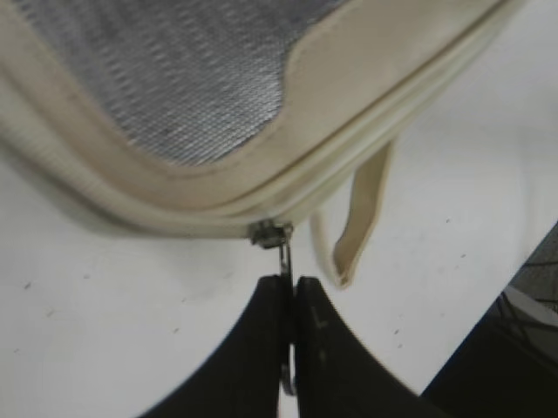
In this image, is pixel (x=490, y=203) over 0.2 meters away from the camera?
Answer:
Yes.
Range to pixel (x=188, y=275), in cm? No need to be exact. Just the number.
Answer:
23
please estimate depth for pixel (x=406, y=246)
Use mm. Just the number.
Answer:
258
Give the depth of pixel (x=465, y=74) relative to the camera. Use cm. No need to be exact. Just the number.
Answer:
27
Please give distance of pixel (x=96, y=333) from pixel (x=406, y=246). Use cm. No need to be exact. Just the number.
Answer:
18
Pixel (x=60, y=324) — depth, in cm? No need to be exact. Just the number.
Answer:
22
